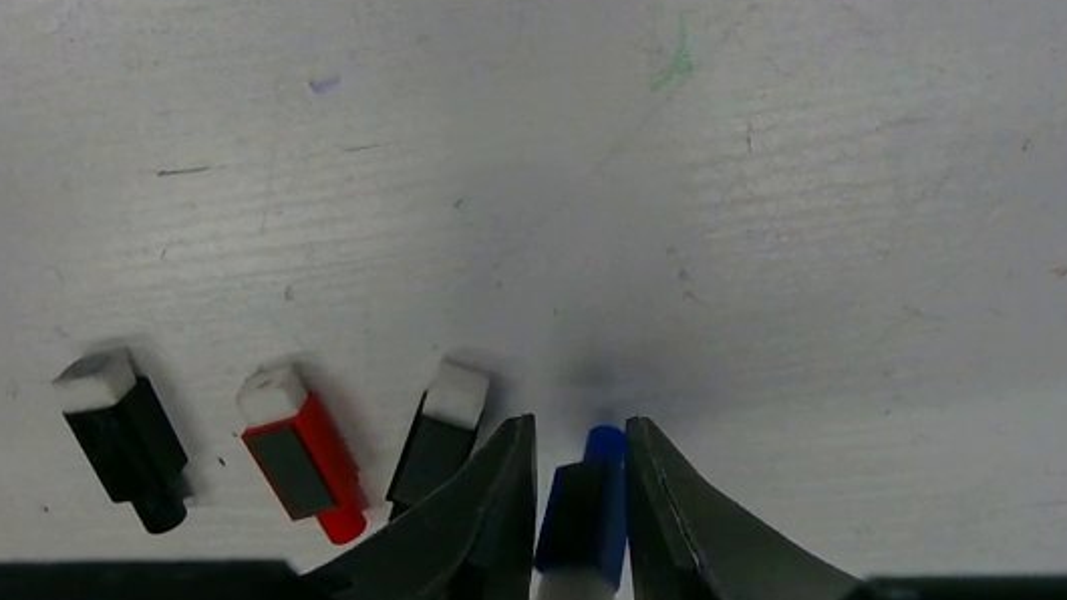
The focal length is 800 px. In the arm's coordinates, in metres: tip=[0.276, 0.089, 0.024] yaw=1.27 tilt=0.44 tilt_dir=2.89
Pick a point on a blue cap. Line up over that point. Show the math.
Blue cap: pixel (606, 443)
Going straight down, the gripper lands at: (580, 363)
Gap right in the picture: about 0.006 m
Gap up in the picture: about -0.014 m
Picture right, in the arm's axes = (cos(yaw), sin(yaw)) = (cos(1.27), sin(1.27)) = (0.296, 0.955)
Picture up, in the arm's axes = (-sin(yaw), cos(yaw)) = (-0.955, 0.296)
Move = gap right * picture right + gap up * picture up = 0.006 * (0.296, 0.955) + (-0.014) * (-0.955, 0.296) = (0.015, 0.002) m
Goal = tip + move = (0.276, 0.089) + (0.015, 0.002) = (0.291, 0.091) m
Distance to move = sqrt(0.015^2 + 0.002^2) = 0.015 m
Lined up to begin with (within 0.02 m)? 0.015 < 0.02, so yes
